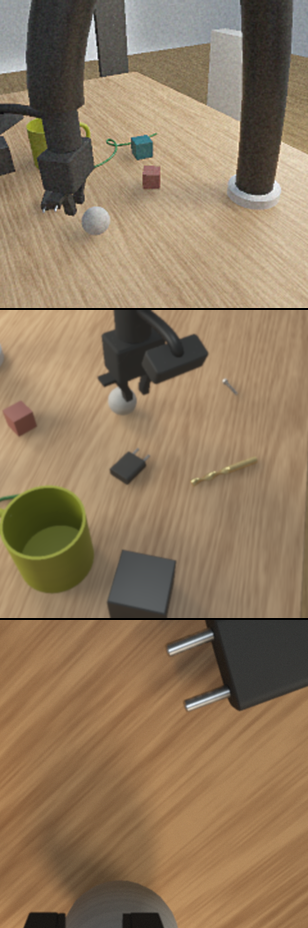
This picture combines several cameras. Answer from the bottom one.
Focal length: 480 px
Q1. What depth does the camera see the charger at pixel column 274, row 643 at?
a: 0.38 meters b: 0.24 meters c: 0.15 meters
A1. c: 0.15 meters

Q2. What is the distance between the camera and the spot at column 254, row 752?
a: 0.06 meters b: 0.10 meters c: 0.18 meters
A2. c: 0.18 meters

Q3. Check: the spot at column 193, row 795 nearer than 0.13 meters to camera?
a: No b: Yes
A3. a: No

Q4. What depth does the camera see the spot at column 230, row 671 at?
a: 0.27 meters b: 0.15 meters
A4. b: 0.15 meters

